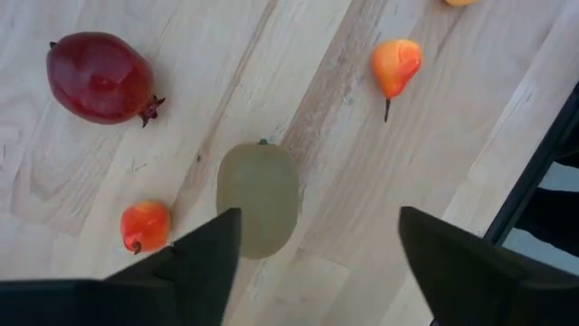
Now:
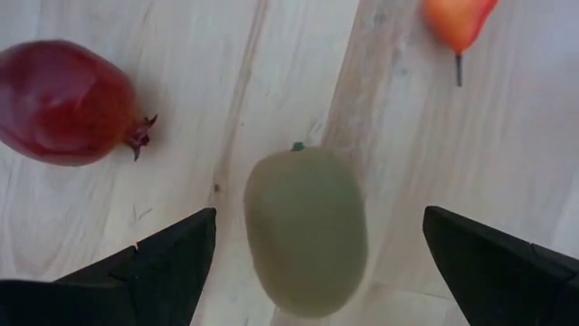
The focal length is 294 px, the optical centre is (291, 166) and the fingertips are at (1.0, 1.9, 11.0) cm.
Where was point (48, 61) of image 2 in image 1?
[102, 51]
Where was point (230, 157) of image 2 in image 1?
[213, 137]
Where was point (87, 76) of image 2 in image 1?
[126, 66]
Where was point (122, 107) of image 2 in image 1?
[145, 91]
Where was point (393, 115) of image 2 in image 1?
[337, 131]
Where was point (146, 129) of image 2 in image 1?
[155, 106]
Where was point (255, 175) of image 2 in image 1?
[229, 157]
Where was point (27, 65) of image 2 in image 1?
[86, 51]
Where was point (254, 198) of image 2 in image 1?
[226, 171]
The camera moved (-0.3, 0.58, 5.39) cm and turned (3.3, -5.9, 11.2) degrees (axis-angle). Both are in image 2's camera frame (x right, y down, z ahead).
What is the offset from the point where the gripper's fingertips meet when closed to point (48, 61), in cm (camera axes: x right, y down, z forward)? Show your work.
Same point in image 1: (102, 51)
Lens distortion: small
Without the rotation = (102, 51) rotated by (-3.3, 5.9, -11.2) degrees = (129, 109)
Shift in x = 129 − 48 = 81 px
Pixels from centre = 129 − 291 = -162 px
Depth = (focal length × move right − pixels from centre × move ahead) ÷ shift = (294 × (-0.3) − (-162) × 5.39) ÷ 81 = (-88.2 − (-873.18)) ÷ 81 = 784.98 ÷ 81 = 9.7 cm
Right of the camera = (x − centre x) × depth ÷ focal length = (48 − 291) × 9.7 ÷ 294 = -8.0 cm
Down from the camera = (y − centre y) × depth ÷ focal length = (61 − 166) × 9.7 ÷ 294 = -3.5 cm
From the fingertips = (right, down, depth) − fingertips = (-8.0, -3.5, 9.7) − (1.0, 1.9, 11.0) = (-9.0, -5.4, -1.3) cm
Between the fingers? no
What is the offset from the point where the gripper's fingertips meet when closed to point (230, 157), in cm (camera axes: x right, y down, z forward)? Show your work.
Same point in image 1: (213, 137)
Lens distortion: small
Without the rotation = (213, 137) rotated by (-3.3, 5.9, -11.2) degrees = (242, 167)
Shift in x = 242 − 230 = 12 px
Pixels from centre = 242 − 291 = -49 px
Depth = (focal length × move right − pixels from centre × move ahead) ÷ shift = (294 × (-0.3) − (-49) × 5.39) ÷ 12 = (-88.2 − (-264.11)) ÷ 12 = 175.91 ÷ 12 = 14.7 cm
Right of the camera = (x − centre x) × depth ÷ focal length = (230 − 291) × 14.7 ÷ 294 = -3.0 cm
Down from the camera = (y − centre y) × depth ÷ focal length = (157 − 166) × 14.7 ÷ 294 = -0.4 cm
From the fingertips = (right, down, depth) − fingertips = (-3.0, -0.4, 14.7) − (1.0, 1.9, 11.0) = (-4.0, -2.3, 3.7) cm
Between the fingers? no
